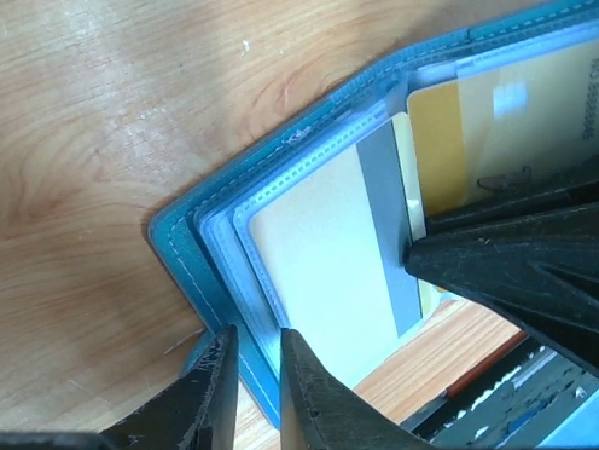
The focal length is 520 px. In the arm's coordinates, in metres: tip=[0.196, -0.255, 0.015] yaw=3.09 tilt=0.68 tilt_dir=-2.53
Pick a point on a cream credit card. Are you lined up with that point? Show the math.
Cream credit card: pixel (323, 261)
Where the gripper would land if it went straight down: (254, 335)
Error right in the image ≈ 0.022 m
Error up in the image ≈ 0.019 m
Image right, in the arm's axes = (cos(yaw), sin(yaw)) = (cos(3.09), sin(3.09)) = (-0.999, 0.052)
Image up, in the arm's axes = (-sin(yaw), cos(yaw)) = (-0.052, -0.999)
Move = error right × image right + error up × image up = 0.022 × (-0.999, 0.052) + 0.019 × (-0.052, -0.999) = (-0.023, -0.018) m
Target = tip + move = (0.196, -0.255) + (-0.023, -0.018) = (0.173, -0.273) m
Length of the move = √((-0.023)² + (-0.018)²) = 0.029 m
Lined up (within 0.02 m)? 0.029 ≥ 0.02, so no
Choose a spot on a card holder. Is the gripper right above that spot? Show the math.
Card holder: pixel (182, 230)
Where the gripper would land if it went straight down: (254, 335)
Error right in the image ≈ -0.018 m
Error up in the image ≈ 0.035 m
Image right, in the arm's axes = (cos(yaw), sin(yaw)) = (cos(3.09), sin(3.09)) = (-0.999, 0.052)
Image up, in the arm's axes = (-sin(yaw), cos(yaw)) = (-0.052, -0.999)
Move = error right × image right + error up × image up = -0.018 × (-0.999, 0.052) + 0.035 × (-0.052, -0.999) = (0.016, -0.036) m
Target = tip + move = (0.196, -0.255) + (0.016, -0.036) = (0.212, -0.291) m
Length of the move = √(0.016² + (-0.036)²) = 0.039 m
Lined up (within 0.02 m)? 0.039 ≥ 0.02, so no
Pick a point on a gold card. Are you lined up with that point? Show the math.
Gold card: pixel (515, 116)
Where the gripper would land if it went straight down: (254, 335)
Error right in the image ≈ 0.073 m
Error up in the image ≈ 0.058 m
Image right, in the arm's axes = (cos(yaw), sin(yaw)) = (cos(3.09), sin(3.09)) = (-0.999, 0.052)
Image up, in the arm's axes = (-sin(yaw), cos(yaw)) = (-0.052, -0.999)
Move = error right × image right + error up × image up = 0.073 × (-0.999, 0.052) + 0.058 × (-0.052, -0.999) = (-0.076, -0.054) m
Target = tip + move = (0.196, -0.255) + (-0.076, -0.054) = (0.120, -0.309) m
Length of the move = √((-0.076)² + (-0.054)²) = 0.093 m
Lined up (within 0.02 m)? 0.093 ≥ 0.02, so no
